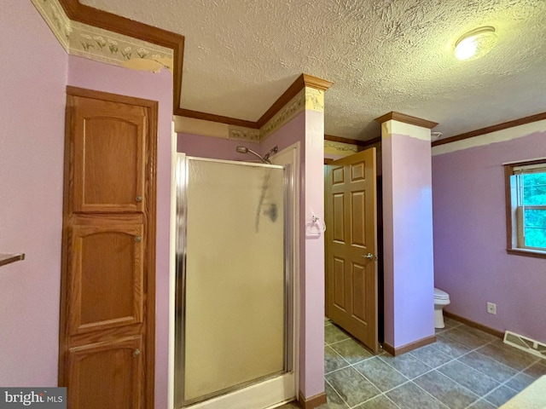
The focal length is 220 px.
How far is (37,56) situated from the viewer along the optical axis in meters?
0.88

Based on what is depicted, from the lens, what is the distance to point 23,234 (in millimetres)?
816

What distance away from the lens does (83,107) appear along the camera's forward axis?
1.10 meters

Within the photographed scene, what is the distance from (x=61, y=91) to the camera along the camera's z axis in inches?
41.1

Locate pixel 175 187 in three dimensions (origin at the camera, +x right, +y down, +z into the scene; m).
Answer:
(-0.60, -0.10, 1.36)

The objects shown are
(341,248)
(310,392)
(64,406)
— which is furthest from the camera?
(341,248)

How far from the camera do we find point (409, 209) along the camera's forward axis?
2.25 metres

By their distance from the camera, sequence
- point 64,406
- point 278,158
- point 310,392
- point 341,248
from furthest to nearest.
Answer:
point 341,248
point 278,158
point 310,392
point 64,406

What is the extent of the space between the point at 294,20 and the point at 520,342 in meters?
3.46

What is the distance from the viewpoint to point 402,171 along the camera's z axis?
2.24 m

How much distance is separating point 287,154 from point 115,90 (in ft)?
3.91

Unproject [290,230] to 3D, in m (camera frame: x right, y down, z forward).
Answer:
(0.14, 0.20, 1.74)

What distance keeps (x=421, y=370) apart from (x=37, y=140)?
295 centimetres

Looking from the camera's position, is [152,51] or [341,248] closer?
[152,51]

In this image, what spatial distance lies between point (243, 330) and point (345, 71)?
1.95 meters

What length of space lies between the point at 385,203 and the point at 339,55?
1475 mm

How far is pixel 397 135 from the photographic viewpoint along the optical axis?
7.34 ft

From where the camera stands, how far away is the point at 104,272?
1.12 m

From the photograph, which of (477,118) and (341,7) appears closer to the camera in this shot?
(341,7)

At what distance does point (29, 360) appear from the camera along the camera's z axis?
85cm

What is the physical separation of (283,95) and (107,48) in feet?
3.86

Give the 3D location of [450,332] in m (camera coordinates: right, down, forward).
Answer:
(2.00, 1.44, 2.50)

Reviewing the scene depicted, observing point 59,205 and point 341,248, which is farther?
point 341,248
